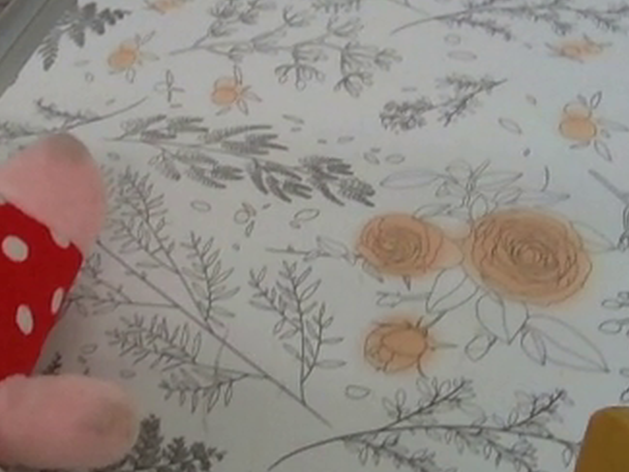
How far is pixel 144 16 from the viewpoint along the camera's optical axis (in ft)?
1.19

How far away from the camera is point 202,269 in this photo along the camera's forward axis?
0.877 ft

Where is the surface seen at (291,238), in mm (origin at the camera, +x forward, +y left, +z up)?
(275, 9, -1)

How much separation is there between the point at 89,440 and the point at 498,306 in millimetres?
136

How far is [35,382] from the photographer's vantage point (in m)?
0.20

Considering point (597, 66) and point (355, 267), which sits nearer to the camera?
point (355, 267)

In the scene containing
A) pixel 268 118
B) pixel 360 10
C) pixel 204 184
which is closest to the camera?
pixel 204 184

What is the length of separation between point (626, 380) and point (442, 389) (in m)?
0.05

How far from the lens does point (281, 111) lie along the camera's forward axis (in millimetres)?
316

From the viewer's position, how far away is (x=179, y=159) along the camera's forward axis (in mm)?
301

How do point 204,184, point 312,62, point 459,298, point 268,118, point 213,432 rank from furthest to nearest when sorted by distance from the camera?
point 312,62, point 268,118, point 204,184, point 459,298, point 213,432

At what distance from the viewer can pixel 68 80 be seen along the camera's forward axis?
33.4 cm

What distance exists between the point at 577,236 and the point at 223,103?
0.477ft

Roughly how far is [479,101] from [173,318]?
0.498ft

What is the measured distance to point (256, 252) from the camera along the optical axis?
272 millimetres

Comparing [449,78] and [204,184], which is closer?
[204,184]

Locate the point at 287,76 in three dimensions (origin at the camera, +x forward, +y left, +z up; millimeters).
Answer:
(329, 12, 70)

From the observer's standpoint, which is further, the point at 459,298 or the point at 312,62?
the point at 312,62

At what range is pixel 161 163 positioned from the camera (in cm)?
30.0

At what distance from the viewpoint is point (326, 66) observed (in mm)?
333

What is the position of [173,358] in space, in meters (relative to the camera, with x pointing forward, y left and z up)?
(0.246, 0.046, -0.040)

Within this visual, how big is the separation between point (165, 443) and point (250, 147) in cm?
12.4

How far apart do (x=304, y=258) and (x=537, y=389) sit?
83 mm
